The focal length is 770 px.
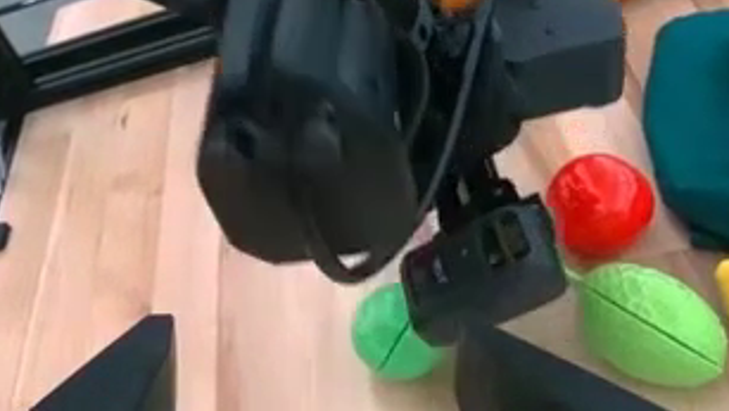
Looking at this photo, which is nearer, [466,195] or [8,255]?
[466,195]

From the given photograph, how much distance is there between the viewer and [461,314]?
0.286 metres

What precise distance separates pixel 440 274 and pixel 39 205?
41.4cm

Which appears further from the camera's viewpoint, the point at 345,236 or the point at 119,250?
the point at 119,250

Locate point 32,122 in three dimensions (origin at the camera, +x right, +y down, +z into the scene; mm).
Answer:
(-306, -77, 673)

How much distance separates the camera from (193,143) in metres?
0.595

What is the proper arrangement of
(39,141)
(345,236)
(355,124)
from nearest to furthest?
(355,124), (345,236), (39,141)

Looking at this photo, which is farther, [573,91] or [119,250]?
[119,250]

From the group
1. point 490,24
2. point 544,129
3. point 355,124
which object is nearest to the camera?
point 355,124

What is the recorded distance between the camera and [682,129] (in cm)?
46.9

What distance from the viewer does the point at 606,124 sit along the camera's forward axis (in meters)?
0.515

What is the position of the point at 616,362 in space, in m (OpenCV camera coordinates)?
(0.113, 0.072, 0.376)

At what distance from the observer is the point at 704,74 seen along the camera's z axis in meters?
0.491

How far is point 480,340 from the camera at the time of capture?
105mm

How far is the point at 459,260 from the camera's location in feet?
0.962

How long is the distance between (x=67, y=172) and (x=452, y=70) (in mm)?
420

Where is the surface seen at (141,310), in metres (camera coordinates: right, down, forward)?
(-0.147, 0.069, 0.489)

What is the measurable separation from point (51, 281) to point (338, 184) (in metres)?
0.385

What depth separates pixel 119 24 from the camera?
71.2 cm

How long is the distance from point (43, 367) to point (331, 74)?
0.364m

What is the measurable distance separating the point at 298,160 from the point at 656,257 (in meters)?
0.293

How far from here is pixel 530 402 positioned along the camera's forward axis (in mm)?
90
